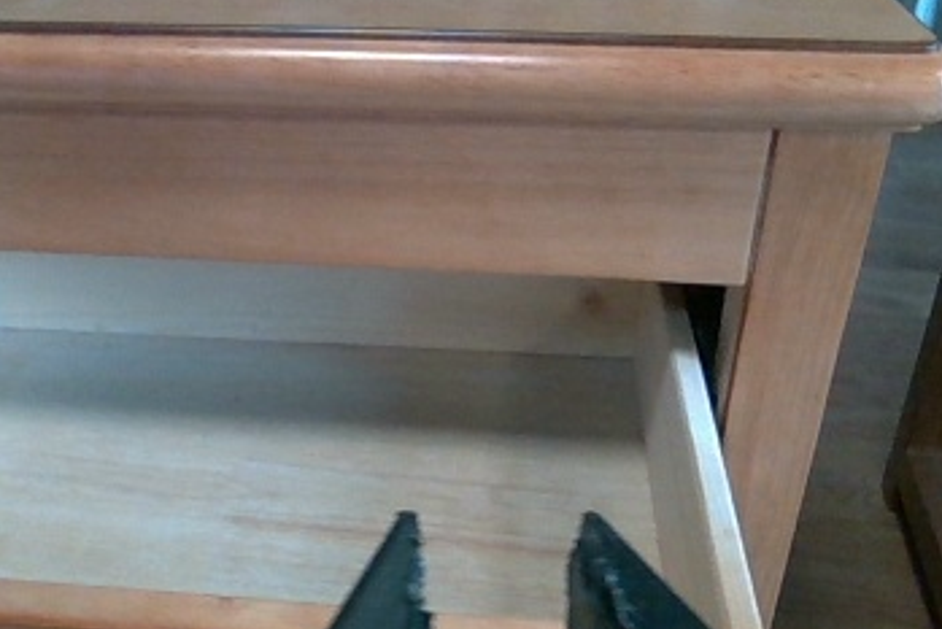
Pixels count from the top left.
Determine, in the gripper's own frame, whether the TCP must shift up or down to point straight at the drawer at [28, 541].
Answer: down
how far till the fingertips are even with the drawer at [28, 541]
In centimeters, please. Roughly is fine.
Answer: 25
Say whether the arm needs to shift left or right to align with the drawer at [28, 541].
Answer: left
